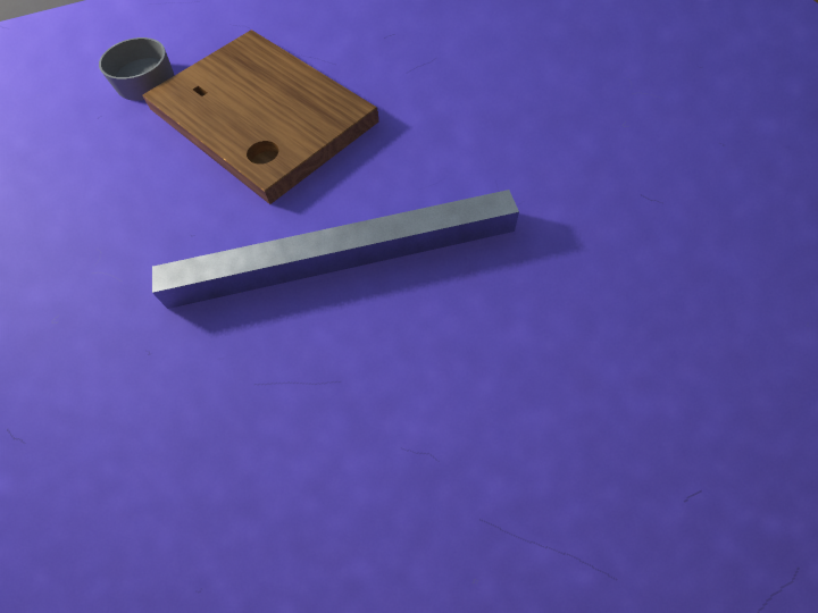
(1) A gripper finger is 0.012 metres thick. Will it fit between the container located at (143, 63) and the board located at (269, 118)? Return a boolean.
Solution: False
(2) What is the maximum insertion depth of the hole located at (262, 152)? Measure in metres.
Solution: 0.008
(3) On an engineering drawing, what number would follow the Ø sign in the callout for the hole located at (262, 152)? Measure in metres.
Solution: 0.018
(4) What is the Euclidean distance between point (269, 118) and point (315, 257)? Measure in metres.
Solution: 0.111
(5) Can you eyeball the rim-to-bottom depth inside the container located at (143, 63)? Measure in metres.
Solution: 0.013
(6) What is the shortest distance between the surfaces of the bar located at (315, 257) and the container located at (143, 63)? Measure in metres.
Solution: 0.149
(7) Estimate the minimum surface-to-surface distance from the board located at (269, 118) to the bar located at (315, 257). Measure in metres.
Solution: 0.039
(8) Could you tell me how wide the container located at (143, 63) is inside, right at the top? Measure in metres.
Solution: 0.039
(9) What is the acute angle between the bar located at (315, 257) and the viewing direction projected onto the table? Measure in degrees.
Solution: 80
